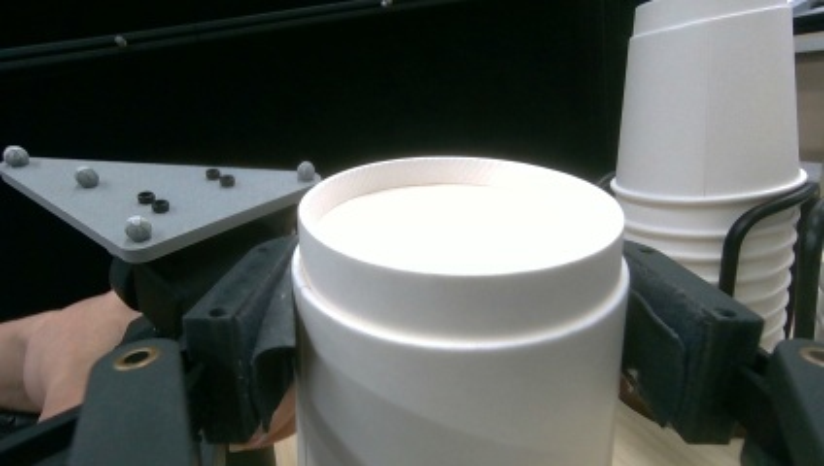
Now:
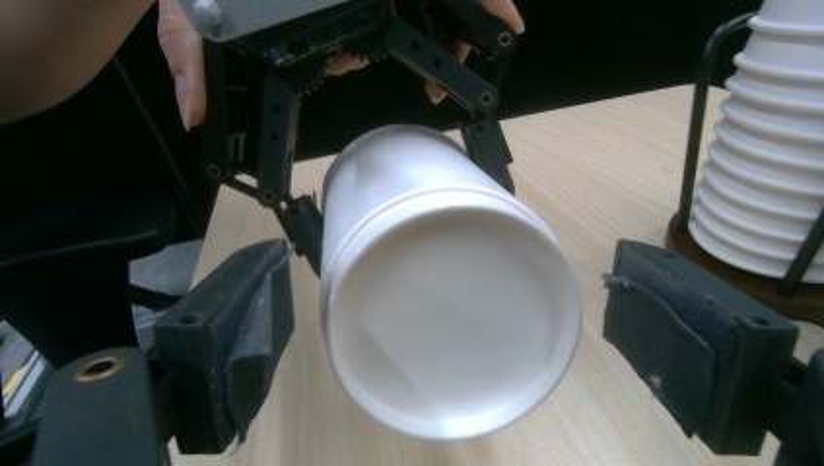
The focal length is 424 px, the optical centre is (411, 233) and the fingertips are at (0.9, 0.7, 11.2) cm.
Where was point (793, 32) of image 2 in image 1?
[658, 201]
